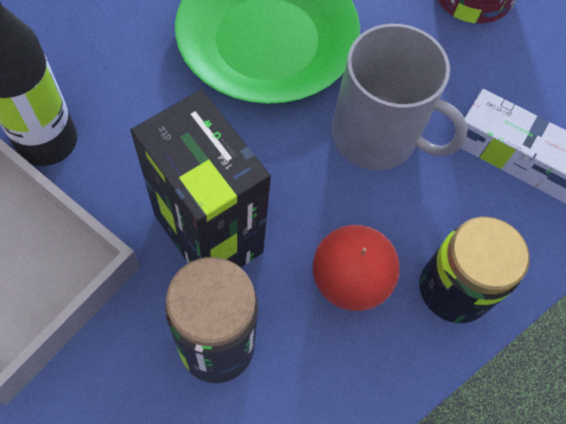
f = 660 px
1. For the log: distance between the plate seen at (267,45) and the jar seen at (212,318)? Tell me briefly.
Looks like 0.360 m.
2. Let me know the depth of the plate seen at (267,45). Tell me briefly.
Depth: 0.693 m.
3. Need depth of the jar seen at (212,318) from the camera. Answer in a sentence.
The jar seen at (212,318) sits about 0.430 m away.
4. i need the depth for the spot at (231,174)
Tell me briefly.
0.460 m, roughly.
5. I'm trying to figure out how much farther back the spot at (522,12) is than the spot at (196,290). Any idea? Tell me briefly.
0.299 m farther.
